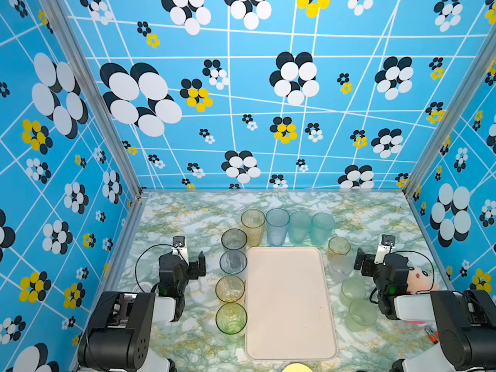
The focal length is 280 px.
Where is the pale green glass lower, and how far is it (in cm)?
(361, 313), 88.8 cm
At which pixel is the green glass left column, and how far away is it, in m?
(231, 319), 0.844 m
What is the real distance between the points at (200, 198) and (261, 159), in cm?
30.6
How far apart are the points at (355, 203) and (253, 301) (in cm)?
60.4
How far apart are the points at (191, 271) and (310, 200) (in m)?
0.597
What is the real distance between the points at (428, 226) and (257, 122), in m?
0.791
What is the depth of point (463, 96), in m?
0.907
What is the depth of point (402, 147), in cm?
110.4
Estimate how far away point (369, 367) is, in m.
0.795
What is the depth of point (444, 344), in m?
0.492
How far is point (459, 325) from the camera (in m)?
0.466
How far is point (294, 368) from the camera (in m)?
0.764
